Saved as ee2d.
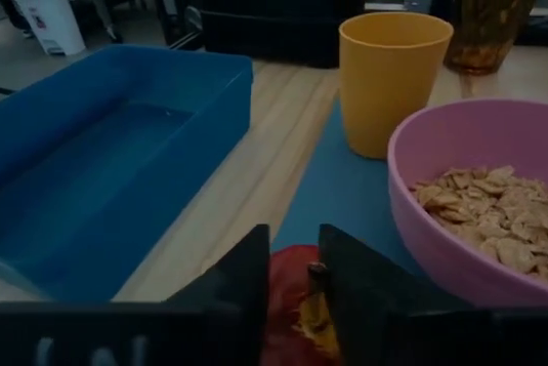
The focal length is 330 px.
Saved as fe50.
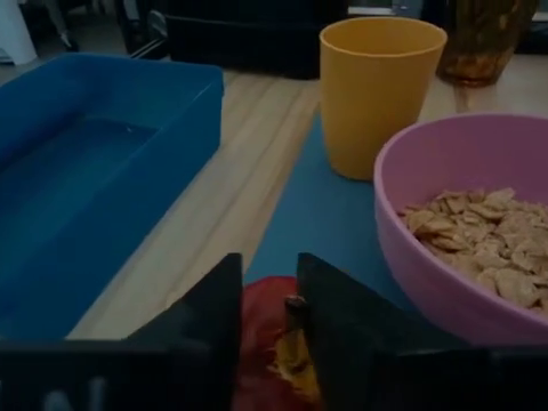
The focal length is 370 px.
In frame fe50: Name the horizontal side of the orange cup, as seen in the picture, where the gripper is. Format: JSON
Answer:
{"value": "left"}
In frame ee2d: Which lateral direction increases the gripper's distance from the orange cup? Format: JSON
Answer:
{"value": "left"}
